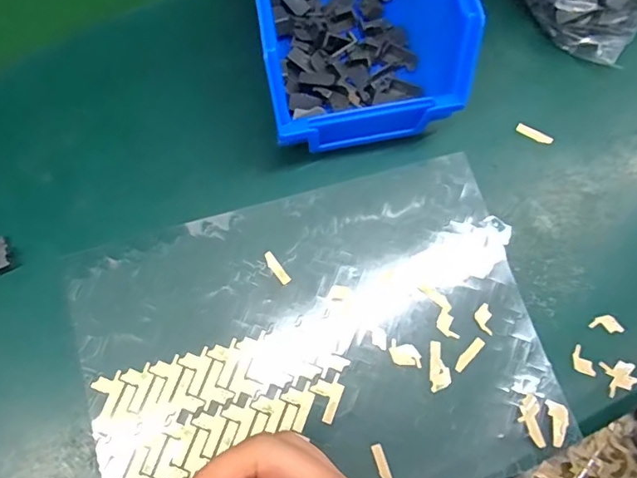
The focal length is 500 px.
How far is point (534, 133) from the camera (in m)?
0.299
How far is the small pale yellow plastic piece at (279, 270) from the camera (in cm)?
28.8
